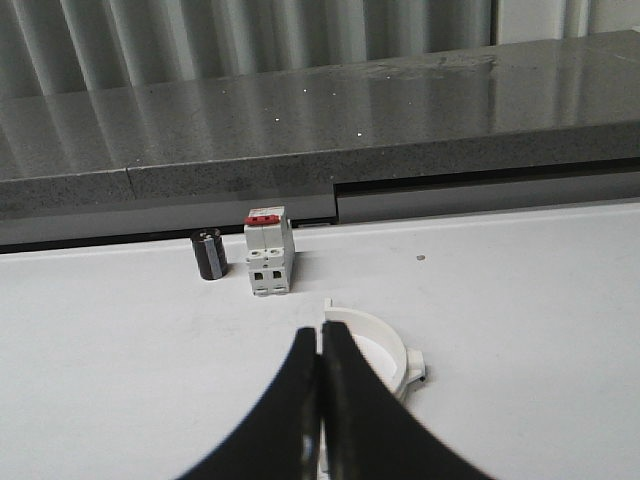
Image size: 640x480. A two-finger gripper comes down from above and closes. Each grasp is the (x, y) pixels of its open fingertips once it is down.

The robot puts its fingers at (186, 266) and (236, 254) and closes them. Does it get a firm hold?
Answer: Yes

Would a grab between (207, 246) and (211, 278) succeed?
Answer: Yes

